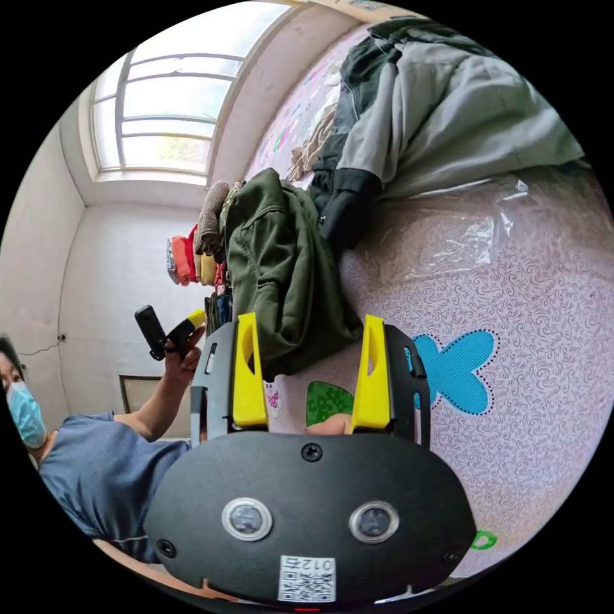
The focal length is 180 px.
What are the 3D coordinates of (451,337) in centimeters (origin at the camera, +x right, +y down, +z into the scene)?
(14.9, 2.7, 15.2)

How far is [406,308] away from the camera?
0.200 metres

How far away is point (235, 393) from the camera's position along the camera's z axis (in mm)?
67

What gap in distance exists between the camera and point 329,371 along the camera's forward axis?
0.989ft

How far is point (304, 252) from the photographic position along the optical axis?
252 mm

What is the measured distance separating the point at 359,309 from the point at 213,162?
252.4 cm

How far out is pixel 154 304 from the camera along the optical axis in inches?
75.24

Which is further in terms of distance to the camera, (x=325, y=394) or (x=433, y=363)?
(x=325, y=394)

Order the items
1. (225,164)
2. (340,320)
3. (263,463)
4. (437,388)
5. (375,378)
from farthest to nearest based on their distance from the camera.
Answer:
(225,164) > (340,320) > (437,388) > (375,378) > (263,463)

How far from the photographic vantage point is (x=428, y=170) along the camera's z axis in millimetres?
144

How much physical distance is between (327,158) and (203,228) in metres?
0.700

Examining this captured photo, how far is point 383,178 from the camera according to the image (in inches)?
6.93

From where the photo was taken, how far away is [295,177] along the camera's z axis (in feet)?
1.471

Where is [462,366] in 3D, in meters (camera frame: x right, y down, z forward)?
(0.157, 0.055, 0.138)

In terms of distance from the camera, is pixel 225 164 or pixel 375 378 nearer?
pixel 375 378

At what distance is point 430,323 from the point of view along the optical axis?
0.570 feet

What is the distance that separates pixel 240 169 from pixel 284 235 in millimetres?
2364

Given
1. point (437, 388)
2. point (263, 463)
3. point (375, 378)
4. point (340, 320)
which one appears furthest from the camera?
point (340, 320)

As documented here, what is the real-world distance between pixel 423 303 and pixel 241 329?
0.627 feet

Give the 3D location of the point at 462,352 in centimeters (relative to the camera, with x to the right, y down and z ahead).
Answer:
(15.6, 4.2, 14.0)

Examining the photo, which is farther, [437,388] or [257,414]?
[437,388]

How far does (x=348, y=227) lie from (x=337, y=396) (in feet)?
0.838

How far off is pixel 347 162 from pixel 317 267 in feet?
0.502
